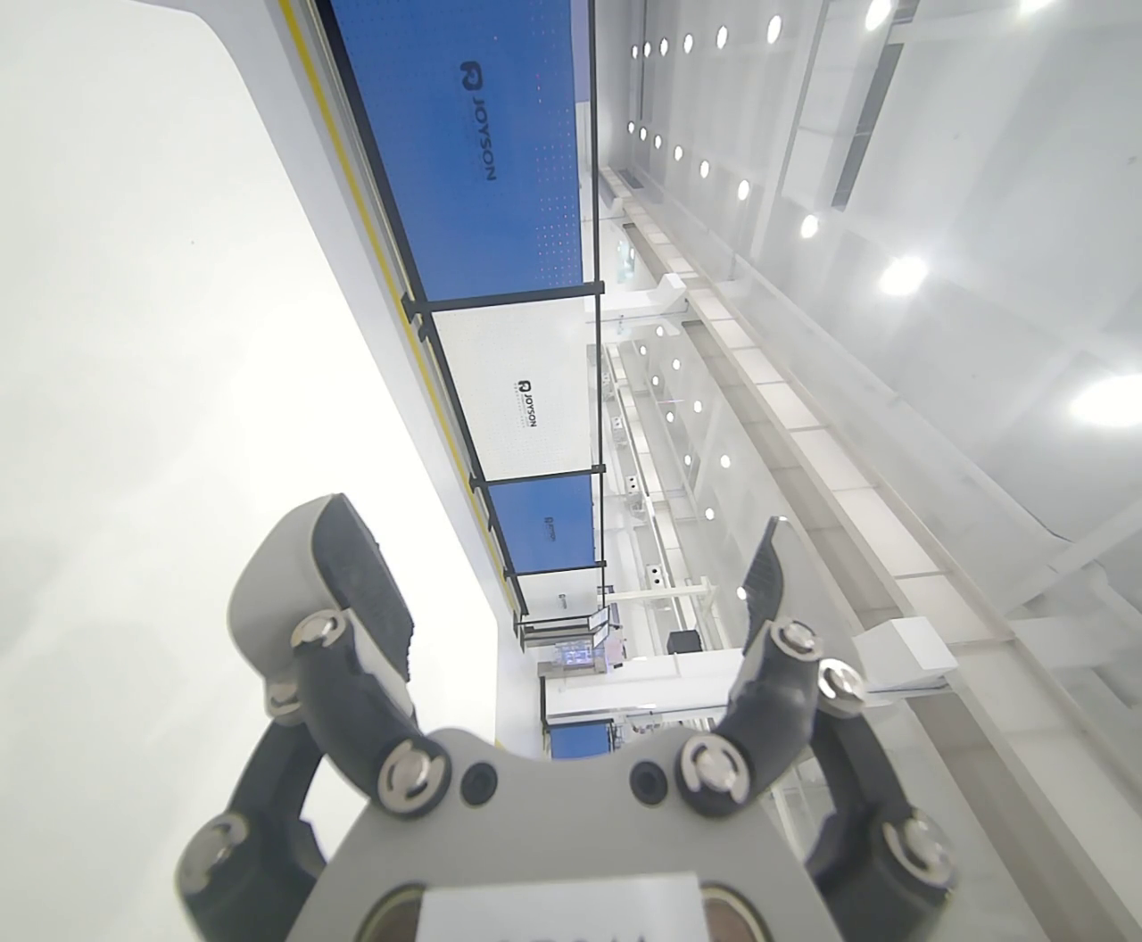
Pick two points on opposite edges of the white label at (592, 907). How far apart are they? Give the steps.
Actual size: about 3.4 cm
Opposite edges: (421, 907), (701, 907)
Apparent size = 701 - 421 = 280 px
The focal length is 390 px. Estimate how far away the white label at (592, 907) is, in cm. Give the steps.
Depth = focal length * actual size / apparent size = 390 * 3.4 / 280 = 4.7 cm
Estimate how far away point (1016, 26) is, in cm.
203.9
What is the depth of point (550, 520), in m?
2.594
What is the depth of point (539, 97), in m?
1.227
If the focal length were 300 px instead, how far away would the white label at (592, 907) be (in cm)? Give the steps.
Depth = focal length * actual size / apparent size = 300 * 3.4 / 280 = 3.6 cm
